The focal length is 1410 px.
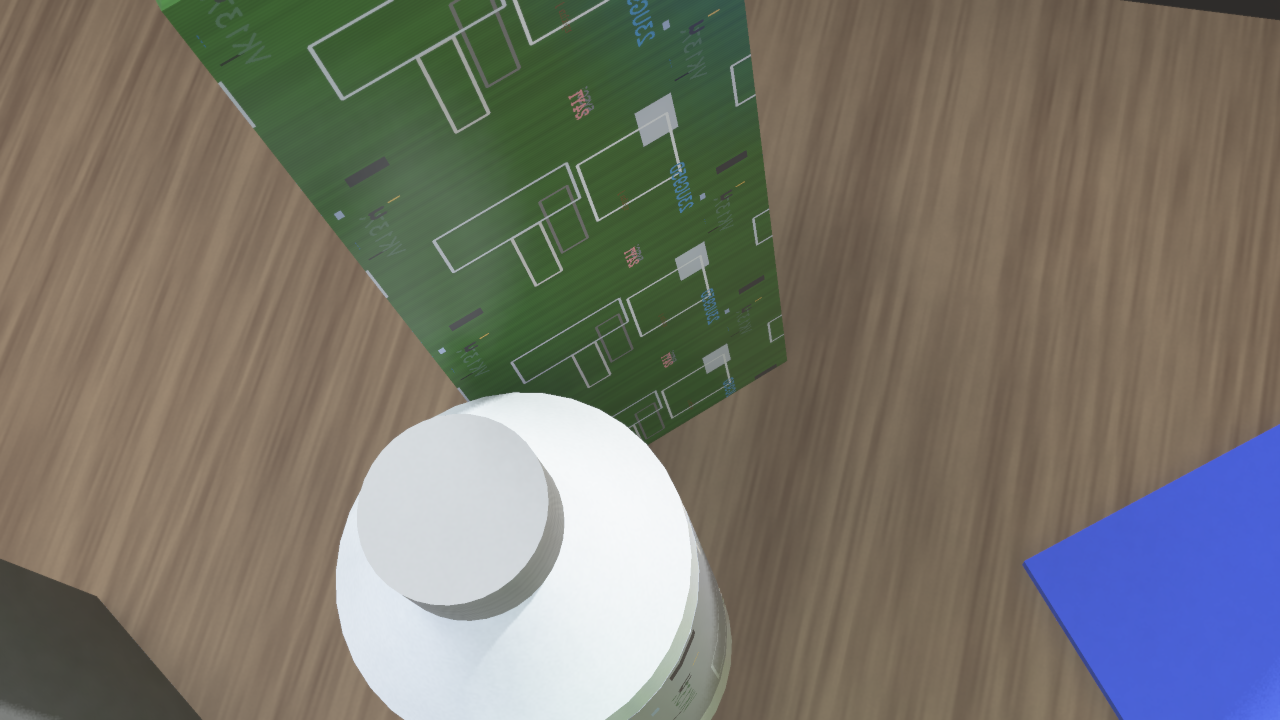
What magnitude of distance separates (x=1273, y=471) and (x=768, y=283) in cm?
12.7

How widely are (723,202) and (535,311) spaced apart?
4.0 cm

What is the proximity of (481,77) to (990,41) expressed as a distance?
8.84 inches

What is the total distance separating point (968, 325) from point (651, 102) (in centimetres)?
15.7

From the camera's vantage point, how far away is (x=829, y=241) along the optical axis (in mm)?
365

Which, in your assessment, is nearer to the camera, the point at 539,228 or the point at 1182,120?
the point at 539,228

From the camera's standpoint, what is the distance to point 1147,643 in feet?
1.035

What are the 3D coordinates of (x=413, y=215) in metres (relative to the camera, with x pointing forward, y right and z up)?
(0.212, -0.034, 0.022)

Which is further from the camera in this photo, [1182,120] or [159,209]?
[159,209]

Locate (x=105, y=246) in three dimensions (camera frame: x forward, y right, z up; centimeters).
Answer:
(39.5, -15.0, 3.2)

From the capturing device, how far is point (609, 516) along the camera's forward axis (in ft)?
0.774

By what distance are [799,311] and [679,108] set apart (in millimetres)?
140

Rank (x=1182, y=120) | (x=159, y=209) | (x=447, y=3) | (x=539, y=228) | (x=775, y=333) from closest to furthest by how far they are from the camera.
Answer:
(x=447, y=3) < (x=539, y=228) < (x=775, y=333) < (x=1182, y=120) < (x=159, y=209)

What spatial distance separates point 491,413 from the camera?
0.252m

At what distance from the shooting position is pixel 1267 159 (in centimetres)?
35.6

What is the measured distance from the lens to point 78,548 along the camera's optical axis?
364 mm

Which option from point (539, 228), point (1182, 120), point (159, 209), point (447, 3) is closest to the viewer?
point (447, 3)

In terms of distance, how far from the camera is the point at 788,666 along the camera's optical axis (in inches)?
12.94

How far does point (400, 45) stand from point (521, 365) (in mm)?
105

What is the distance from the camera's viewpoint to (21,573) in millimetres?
321

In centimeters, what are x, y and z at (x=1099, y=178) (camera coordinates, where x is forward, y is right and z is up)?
(36.1, 11.8, 4.6)

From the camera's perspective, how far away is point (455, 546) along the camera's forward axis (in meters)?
0.212

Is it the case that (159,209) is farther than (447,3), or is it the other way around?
(159,209)
